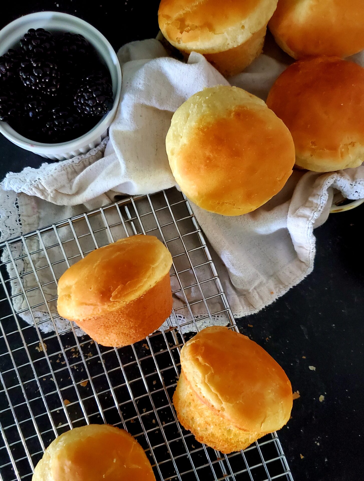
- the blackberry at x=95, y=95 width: 22 mm
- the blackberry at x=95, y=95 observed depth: 277 mm
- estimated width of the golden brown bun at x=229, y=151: 71 mm
